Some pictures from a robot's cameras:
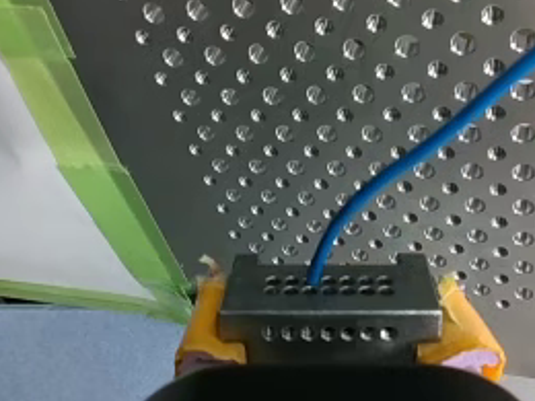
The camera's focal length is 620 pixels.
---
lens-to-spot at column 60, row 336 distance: 52 cm
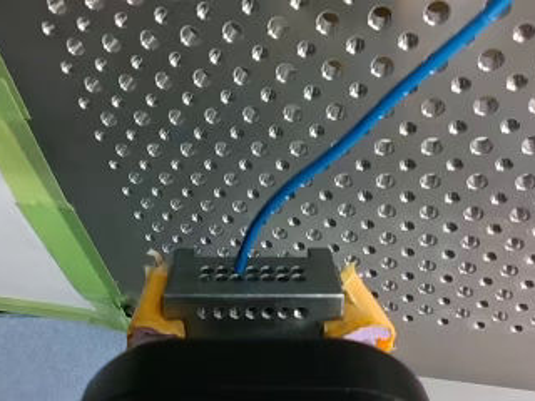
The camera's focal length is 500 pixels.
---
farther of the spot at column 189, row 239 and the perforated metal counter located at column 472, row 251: the spot at column 189, row 239
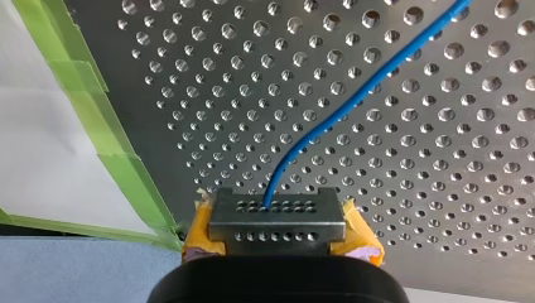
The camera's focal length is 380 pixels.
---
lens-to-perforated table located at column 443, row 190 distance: 26 cm
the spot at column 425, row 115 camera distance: 23 cm
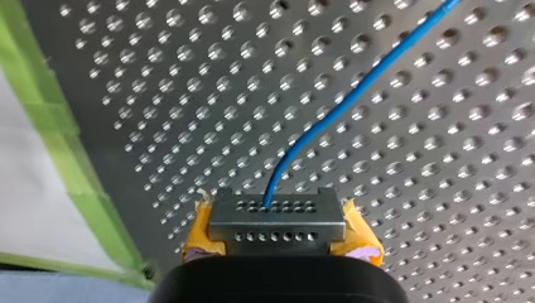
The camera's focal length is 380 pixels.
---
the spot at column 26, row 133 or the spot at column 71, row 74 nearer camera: the spot at column 71, row 74
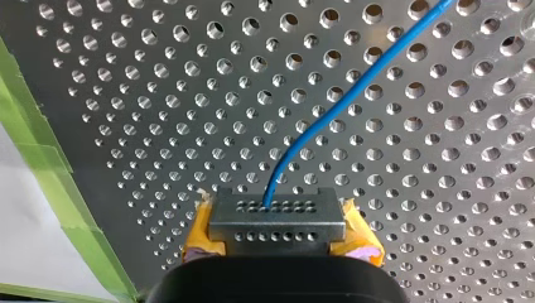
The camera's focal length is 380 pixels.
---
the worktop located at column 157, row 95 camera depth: 24 cm
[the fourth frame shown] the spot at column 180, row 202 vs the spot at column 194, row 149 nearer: the spot at column 194, row 149
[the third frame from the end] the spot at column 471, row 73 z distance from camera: 20 cm
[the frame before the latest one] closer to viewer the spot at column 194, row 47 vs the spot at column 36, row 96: the spot at column 194, row 47
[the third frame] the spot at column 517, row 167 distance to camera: 24 cm
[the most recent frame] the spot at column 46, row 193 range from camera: 33 cm
